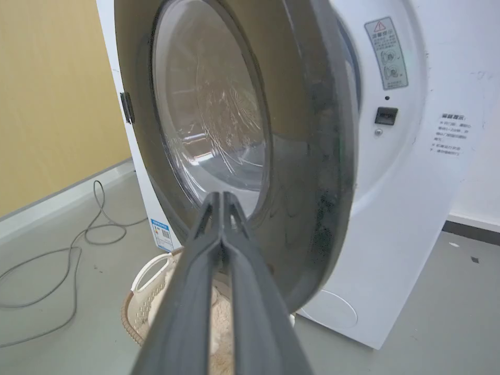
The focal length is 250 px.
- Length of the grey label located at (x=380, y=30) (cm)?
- About 8 cm.
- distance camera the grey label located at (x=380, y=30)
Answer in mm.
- About 287 mm.
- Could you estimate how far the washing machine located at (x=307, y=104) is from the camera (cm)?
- About 13 cm.
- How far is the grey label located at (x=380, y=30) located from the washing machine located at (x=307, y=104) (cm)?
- About 25 cm.
